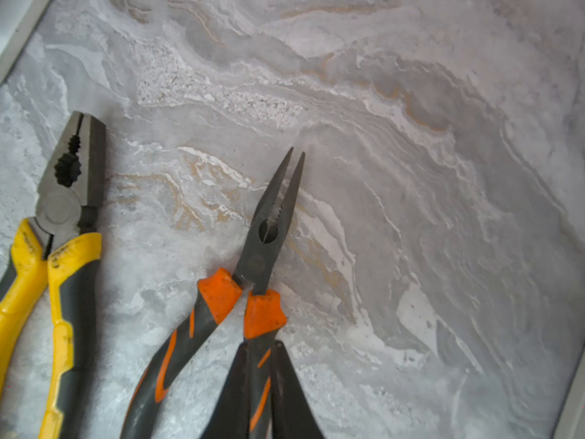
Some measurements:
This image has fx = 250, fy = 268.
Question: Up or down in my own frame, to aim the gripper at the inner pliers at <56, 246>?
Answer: Up

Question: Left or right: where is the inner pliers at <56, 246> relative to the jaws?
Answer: Left

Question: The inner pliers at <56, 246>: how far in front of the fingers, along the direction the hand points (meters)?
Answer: 0.032 meters

